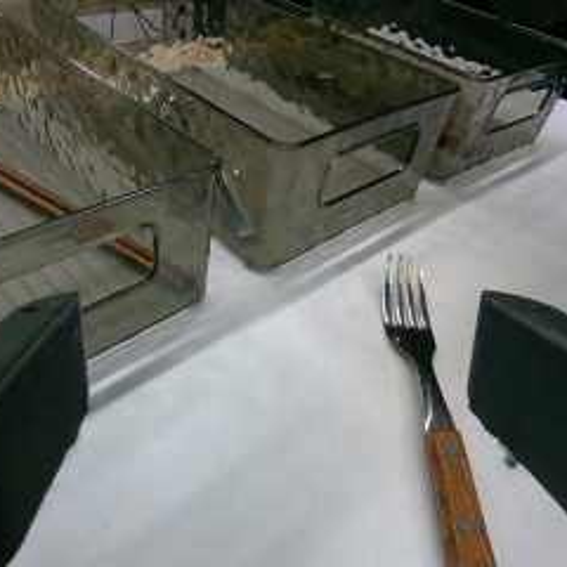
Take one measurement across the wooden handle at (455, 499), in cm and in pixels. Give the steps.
True span ≈ 1.4 cm
Edge pixels: (438, 503), (475, 495)
Span in the image = √((475 − 438)² + (503 − 495)²) = 38 px
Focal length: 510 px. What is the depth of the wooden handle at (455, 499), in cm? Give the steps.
Depth = focal length × true span / span in the image = 510 × 1.4 / 38 = 18.8 cm
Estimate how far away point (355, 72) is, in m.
0.356
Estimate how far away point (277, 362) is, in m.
0.233
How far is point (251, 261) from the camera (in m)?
0.276
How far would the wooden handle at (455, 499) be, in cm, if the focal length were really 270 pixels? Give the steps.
Depth = focal length × true span / span in the image = 270 × 1.4 / 38 = 9.9 cm
